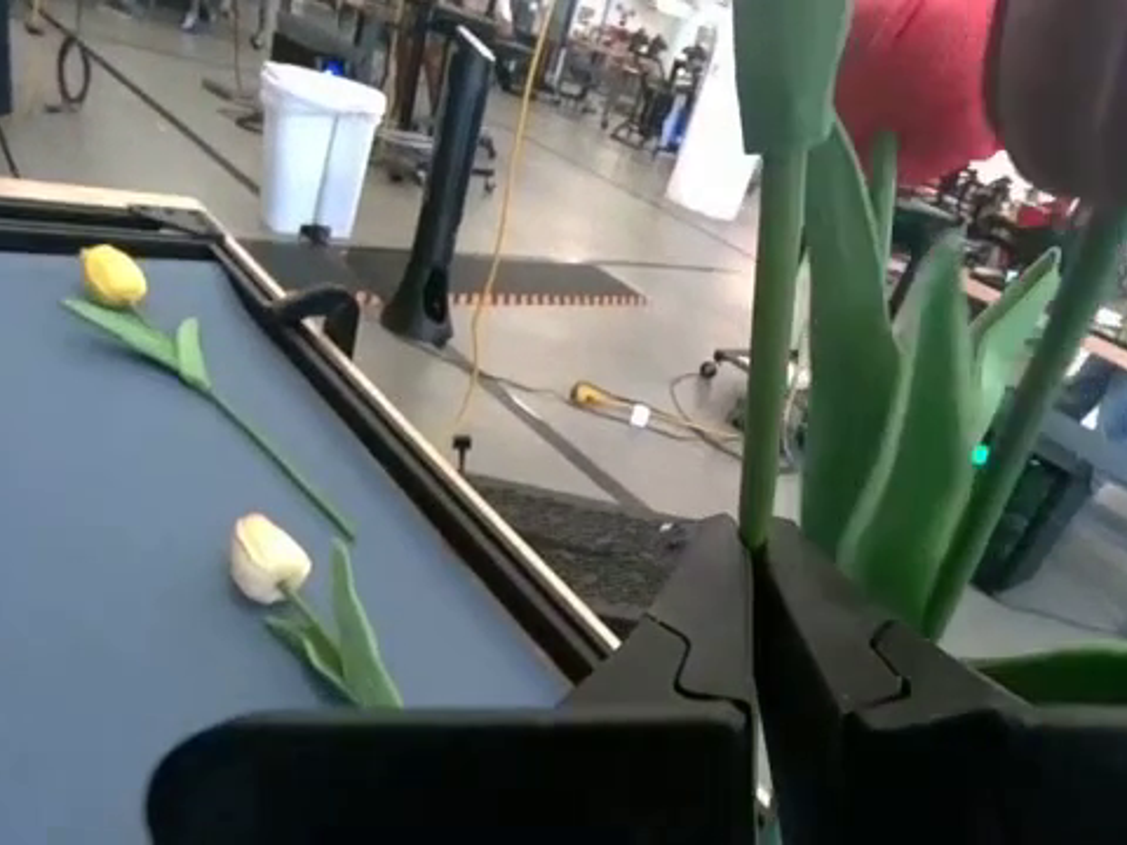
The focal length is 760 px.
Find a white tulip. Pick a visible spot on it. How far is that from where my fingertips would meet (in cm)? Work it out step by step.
Where the fingertips would meet: at (750, 556), depth ~ 10.9 cm
White tulip: at (268, 559), depth ~ 36.4 cm
Ahead = object depth - fingertip depth = 36.4 - 10.9 = 25.5 cm
Right of the fingertips ~ -20.8 cm
Down from the fingertips ~ 4.5 cm
Straight-line distance = sqrt(ahead**2 + right**2 + down**2) = sqrt(25.5**2 + (-20.8)**2 + 4.5**2) = 33.2 cm
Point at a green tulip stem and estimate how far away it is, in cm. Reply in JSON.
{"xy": [214, 397], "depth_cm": 51.1}
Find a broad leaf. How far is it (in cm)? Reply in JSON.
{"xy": [120, 325], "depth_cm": 51.6}
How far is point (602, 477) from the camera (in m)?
2.394
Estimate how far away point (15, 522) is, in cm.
36.5
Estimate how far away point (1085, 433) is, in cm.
260.9
